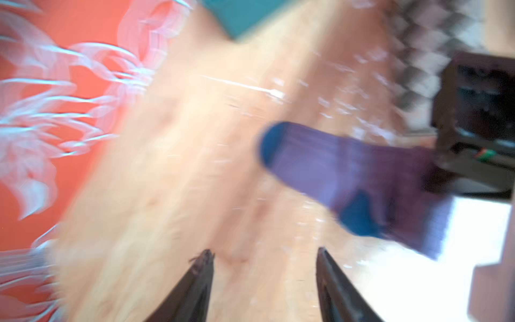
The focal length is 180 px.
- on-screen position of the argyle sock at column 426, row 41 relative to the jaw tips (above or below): above
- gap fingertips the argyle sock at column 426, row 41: 29.1 cm
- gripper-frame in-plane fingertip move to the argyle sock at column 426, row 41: right by 20.0 cm / up by 10.5 cm
